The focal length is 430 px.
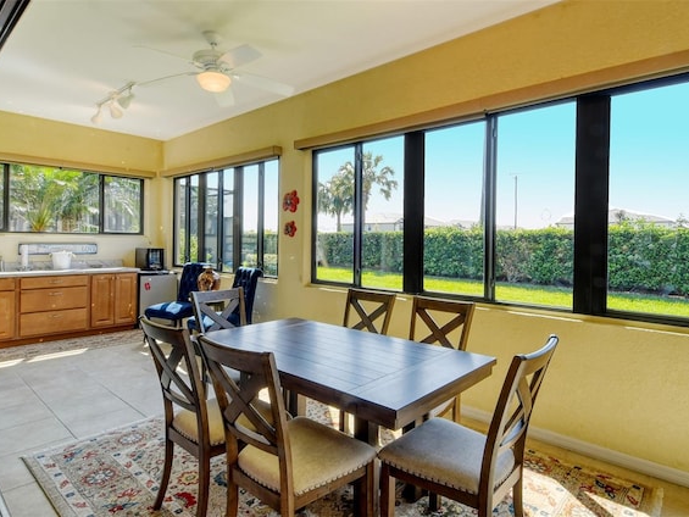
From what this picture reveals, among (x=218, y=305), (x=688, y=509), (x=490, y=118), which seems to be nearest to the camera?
(x=688, y=509)

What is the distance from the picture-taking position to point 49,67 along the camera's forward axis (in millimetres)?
3904

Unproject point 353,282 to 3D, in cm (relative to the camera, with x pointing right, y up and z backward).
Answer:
(8, -23, -419)

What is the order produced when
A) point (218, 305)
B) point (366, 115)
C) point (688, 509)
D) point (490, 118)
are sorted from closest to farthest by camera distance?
point (688, 509), point (490, 118), point (366, 115), point (218, 305)

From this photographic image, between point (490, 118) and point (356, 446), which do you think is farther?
point (490, 118)

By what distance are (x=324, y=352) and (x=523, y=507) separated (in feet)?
4.04

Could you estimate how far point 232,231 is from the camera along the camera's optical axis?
5532mm

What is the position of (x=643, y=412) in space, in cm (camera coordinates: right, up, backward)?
(173, -90, -252)

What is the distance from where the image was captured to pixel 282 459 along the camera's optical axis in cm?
153

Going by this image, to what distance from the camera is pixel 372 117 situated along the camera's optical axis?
3.81 meters

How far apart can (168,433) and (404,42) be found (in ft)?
10.3

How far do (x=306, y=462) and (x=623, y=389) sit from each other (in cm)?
203

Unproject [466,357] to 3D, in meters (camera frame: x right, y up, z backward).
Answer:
(0.61, -0.50, -2.18)

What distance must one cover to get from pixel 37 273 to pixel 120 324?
121 cm

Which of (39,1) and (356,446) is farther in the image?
(39,1)

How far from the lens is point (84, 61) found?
376 centimetres

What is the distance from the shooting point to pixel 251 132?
5066 millimetres

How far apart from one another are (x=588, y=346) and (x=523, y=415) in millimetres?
1307

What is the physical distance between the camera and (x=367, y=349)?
231 centimetres

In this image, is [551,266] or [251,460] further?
[551,266]

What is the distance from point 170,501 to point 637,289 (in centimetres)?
288

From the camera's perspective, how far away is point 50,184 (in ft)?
18.9

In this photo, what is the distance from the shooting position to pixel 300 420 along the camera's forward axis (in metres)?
2.02
